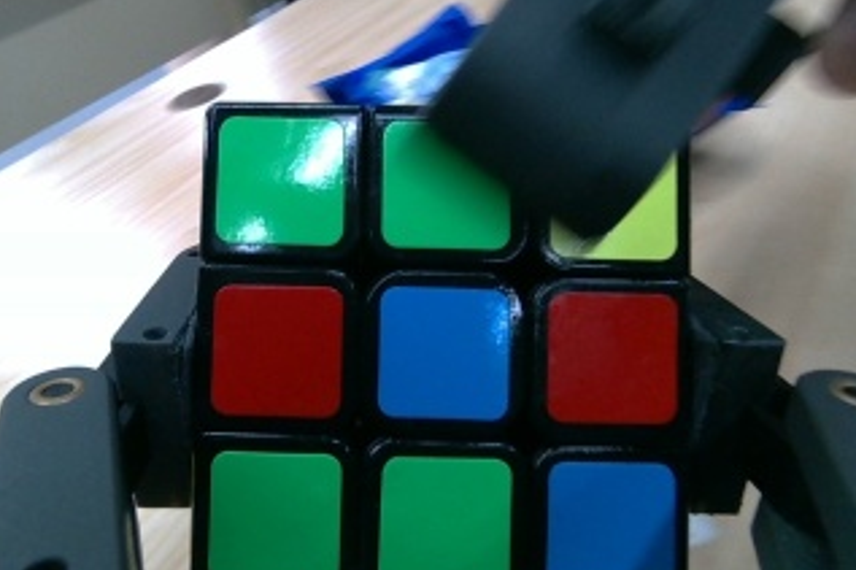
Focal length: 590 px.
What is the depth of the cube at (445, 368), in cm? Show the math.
True size ≈ 1.6 cm
Opposite edges: (445, 287), (445, 417)
Size in pixels = 417 − 287 = 130 px
Distance = focal length × true size / size in pixels = 590 × 1.6 / 130 = 7.3 cm
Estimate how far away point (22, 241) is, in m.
0.364
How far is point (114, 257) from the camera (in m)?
0.323
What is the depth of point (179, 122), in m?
0.450
